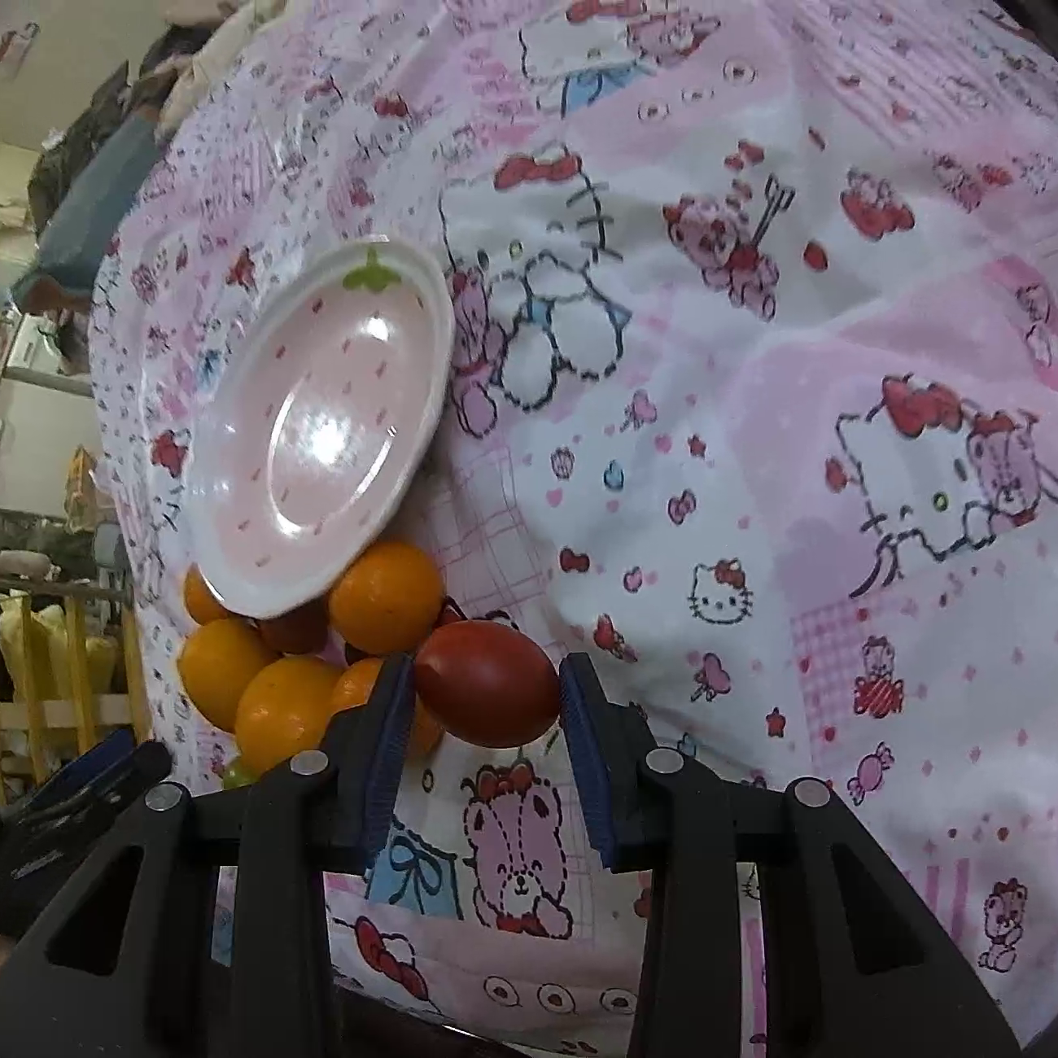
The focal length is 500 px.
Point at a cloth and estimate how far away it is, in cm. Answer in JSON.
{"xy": [807, 453], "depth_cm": 11.3}
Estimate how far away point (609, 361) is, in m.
0.152
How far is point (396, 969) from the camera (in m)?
0.155
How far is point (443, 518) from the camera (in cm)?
19.0
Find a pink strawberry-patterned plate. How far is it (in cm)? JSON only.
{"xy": [314, 431], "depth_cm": 25.2}
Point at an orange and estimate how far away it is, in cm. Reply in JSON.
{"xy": [386, 601], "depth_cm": 17.1}
